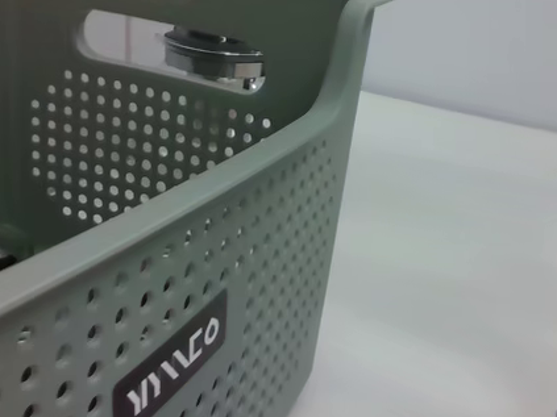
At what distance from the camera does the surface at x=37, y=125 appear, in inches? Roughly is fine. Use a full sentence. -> The surface at x=37, y=125 lies at roughly 18 inches from the camera.
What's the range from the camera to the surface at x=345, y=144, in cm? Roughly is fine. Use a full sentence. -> Along the camera's viewing axis, the surface at x=345, y=144 is 33 centimeters out.
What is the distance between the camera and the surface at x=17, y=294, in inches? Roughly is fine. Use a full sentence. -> Along the camera's viewing axis, the surface at x=17, y=294 is 6 inches out.
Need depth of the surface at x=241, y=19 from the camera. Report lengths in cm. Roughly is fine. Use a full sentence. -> From where the picture was taken, the surface at x=241, y=19 is about 38 centimeters away.
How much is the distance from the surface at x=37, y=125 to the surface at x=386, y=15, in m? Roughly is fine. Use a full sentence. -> The real-world distance between the surface at x=37, y=125 and the surface at x=386, y=15 is approximately 0.55 meters.
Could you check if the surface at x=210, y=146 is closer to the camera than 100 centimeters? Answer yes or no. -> Yes.
